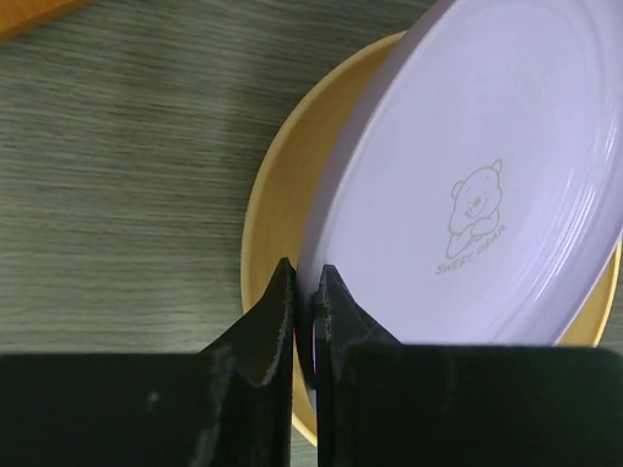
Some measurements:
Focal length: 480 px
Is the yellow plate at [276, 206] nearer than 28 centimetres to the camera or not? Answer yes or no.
yes
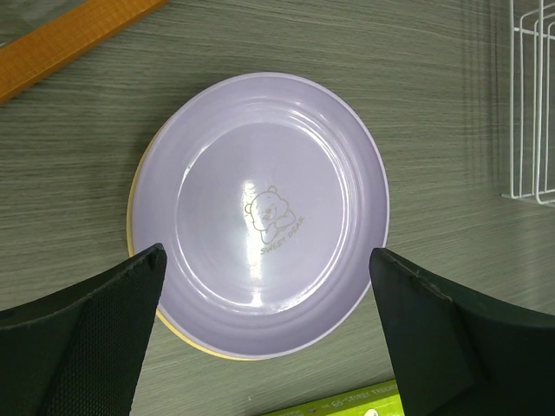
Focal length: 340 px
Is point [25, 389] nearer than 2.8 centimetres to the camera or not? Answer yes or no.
no
